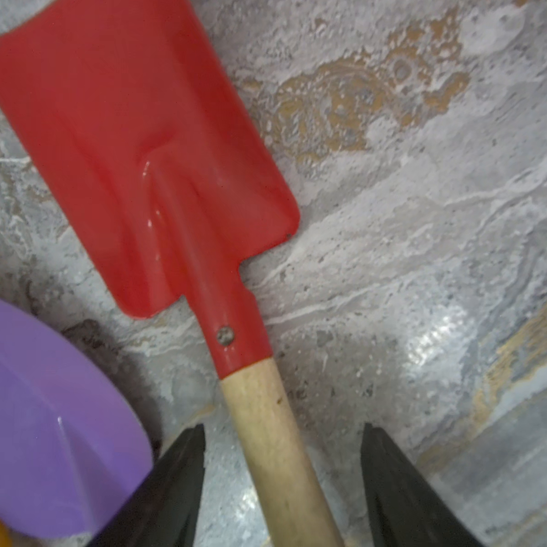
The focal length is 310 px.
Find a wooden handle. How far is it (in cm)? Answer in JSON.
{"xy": [299, 519], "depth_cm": 7.8}
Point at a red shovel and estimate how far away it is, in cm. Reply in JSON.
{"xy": [113, 92], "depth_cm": 9.2}
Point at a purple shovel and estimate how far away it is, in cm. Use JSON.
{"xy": [37, 426], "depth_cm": 11.2}
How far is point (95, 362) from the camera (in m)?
0.12
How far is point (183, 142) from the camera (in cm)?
9.3
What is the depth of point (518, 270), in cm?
9.2
